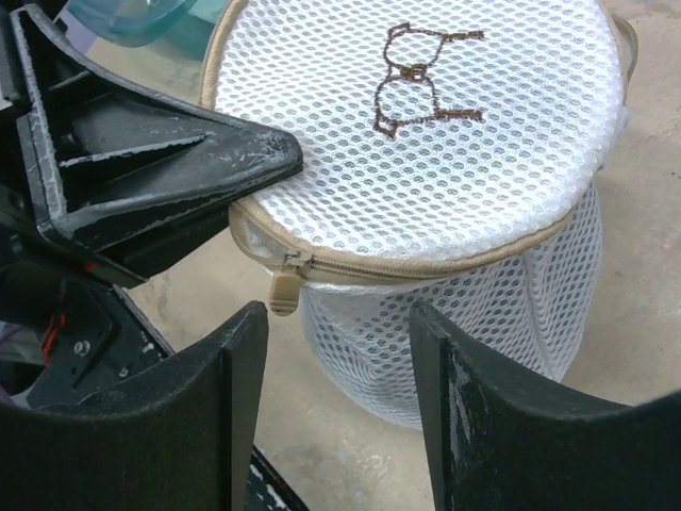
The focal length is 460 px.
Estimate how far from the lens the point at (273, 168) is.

about 16.5 centimeters

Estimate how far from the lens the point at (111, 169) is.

about 16.5 centimeters

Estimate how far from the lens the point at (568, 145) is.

about 16.2 centimeters

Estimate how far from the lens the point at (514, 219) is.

about 15.6 centimeters

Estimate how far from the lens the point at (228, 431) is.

about 9.6 centimeters

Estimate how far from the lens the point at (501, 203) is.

about 15.9 centimeters

